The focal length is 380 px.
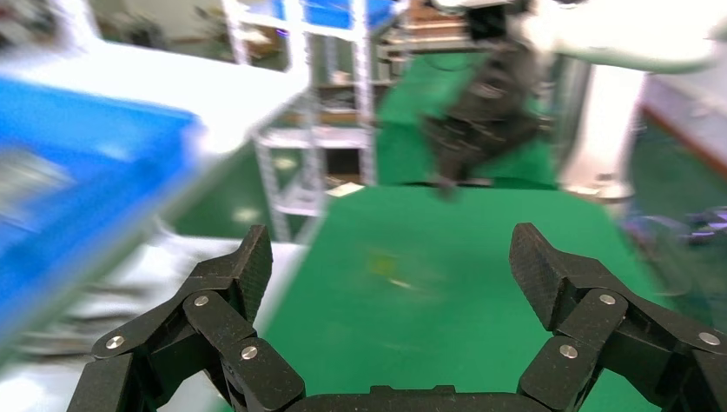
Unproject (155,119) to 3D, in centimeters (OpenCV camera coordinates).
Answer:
(-21.9, -9.1, 39.7)

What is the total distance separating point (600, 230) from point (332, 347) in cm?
52.9

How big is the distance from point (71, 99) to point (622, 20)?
654mm

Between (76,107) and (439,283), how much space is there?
0.530 meters

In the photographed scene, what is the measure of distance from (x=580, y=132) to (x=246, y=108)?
1484 mm

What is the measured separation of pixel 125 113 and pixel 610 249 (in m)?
0.741

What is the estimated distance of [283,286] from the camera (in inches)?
24.28

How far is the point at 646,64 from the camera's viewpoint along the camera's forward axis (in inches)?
19.60

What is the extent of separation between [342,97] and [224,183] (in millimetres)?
1298

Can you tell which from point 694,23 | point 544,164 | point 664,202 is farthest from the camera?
point 664,202

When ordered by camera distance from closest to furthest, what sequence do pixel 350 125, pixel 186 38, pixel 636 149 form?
pixel 350 125
pixel 636 149
pixel 186 38

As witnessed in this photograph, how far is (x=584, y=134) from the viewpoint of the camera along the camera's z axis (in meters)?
1.512

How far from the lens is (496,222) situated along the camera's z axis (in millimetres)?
728

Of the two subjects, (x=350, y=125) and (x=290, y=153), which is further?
(x=290, y=153)

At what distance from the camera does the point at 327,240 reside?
71.5 cm

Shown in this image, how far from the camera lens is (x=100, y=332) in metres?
0.676

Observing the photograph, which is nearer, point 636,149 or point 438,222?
point 438,222

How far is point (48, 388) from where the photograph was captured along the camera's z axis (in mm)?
602

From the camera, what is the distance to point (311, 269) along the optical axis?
2.138 ft

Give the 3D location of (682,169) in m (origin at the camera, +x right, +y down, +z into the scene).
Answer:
(1.966, -0.222, 2.315)

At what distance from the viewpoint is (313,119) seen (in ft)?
2.353

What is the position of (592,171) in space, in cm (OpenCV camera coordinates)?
(93.7, -14.0, 153.8)
